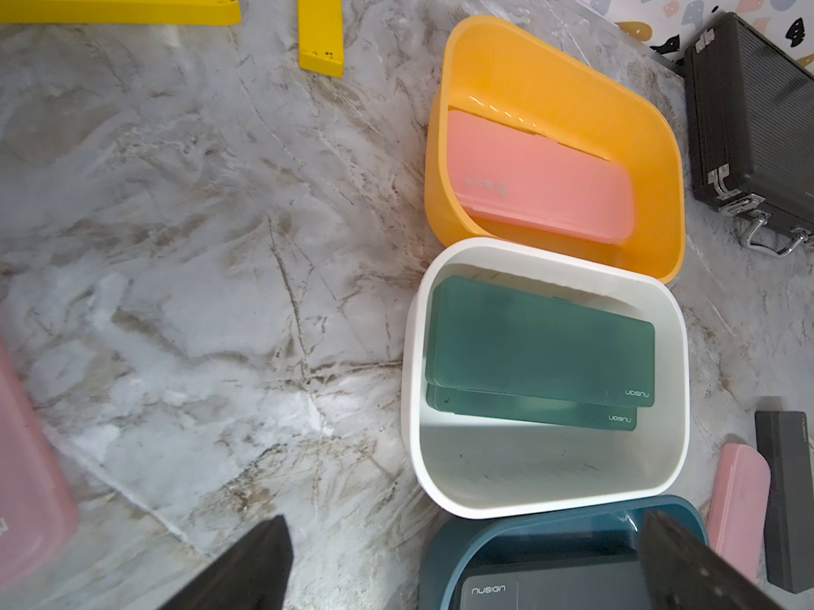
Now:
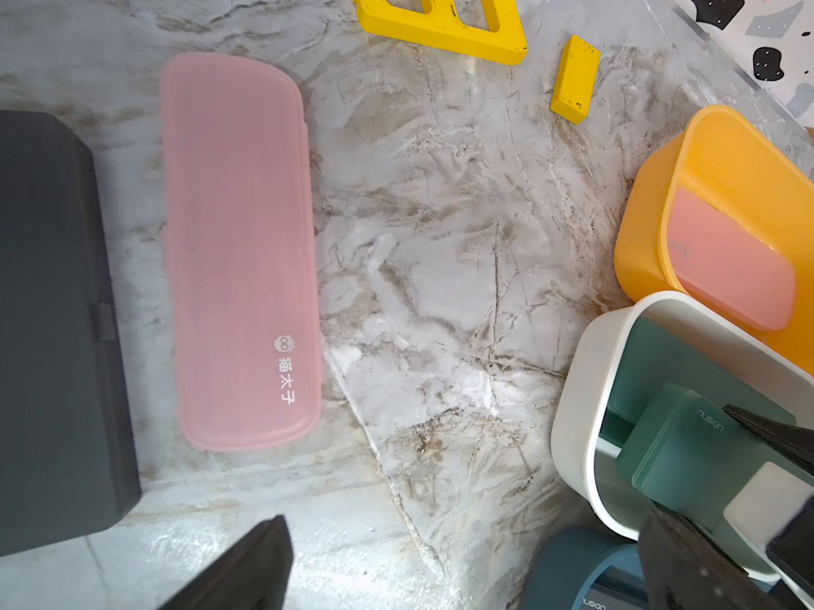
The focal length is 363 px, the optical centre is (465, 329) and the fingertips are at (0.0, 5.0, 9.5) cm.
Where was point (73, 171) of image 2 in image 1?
out of view
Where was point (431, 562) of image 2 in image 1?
out of view
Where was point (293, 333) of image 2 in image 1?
out of view
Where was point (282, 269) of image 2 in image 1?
out of view
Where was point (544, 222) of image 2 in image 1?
[331, 201]
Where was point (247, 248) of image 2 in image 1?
out of view
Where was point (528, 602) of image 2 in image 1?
out of view
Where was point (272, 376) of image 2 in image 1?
out of view
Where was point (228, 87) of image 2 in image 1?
out of view
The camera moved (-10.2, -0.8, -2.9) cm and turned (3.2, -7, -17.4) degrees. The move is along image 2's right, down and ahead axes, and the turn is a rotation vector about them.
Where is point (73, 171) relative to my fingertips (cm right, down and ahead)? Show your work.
In image 1: out of view, so can't triangulate
Depth ~ 18.2 cm
Right of the camera ~ -19.6 cm
Down from the camera ~ -7.5 cm
Offset = (right, down, depth) - fingertips = (-19.6, -7.5, 18.2) - (0.0, 5.0, 9.5) = (-19.6, -12.5, 8.7) cm
If I closed now, would that point be between the fingertips? no
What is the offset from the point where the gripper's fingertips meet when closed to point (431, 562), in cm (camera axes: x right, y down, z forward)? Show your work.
In image 1: out of view, so can't triangulate
Depth ~ 25.9 cm
Right of the camera ~ -2.4 cm
Down from the camera ~ 15.6 cm
Offset = (right, down, depth) - fingertips = (-2.4, 15.6, 25.9) - (0.0, 5.0, 9.5) = (-2.4, 10.6, 16.4) cm
If I closed now, would that point be between the fingertips? no
